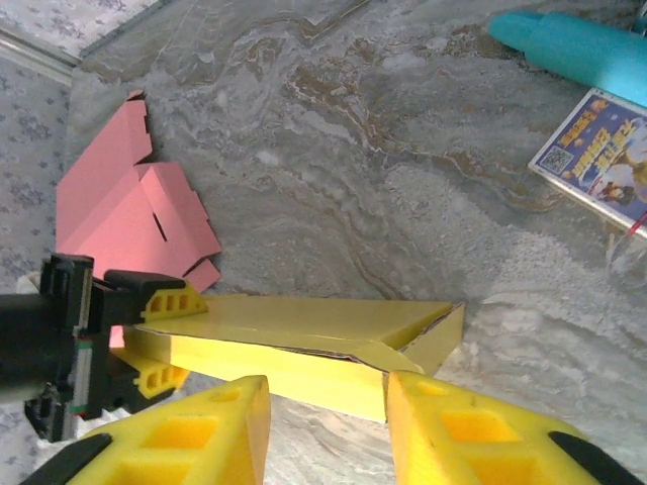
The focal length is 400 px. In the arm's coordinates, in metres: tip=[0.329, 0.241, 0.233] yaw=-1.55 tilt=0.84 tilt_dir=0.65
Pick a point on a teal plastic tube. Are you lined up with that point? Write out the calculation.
Teal plastic tube: at (593, 55)
Where the gripper would land if lowered vertically: (501, 344)
Offset right in the picture ≈ 0.076 m
Offset up in the picture ≈ 0.171 m
Picture right, in the arm's axes = (cos(yaw), sin(yaw)) = (cos(-1.55), sin(-1.55)) = (0.021, -1.000)
Picture up, in the arm's axes = (-sin(yaw), cos(yaw)) = (1.000, 0.021)
Move = offset right × picture right + offset up × picture up = 0.076 × (0.021, -1.000) + 0.171 × (1.000, 0.021) = (0.173, -0.072) m
Target = tip + move = (0.329, 0.241) + (0.173, -0.072) = (0.502, 0.169) m
Distance to move = √(0.173² + (-0.072)²) = 0.187 m
Lined up (within 0.02 m)? 0.187 ≥ 0.02, so no
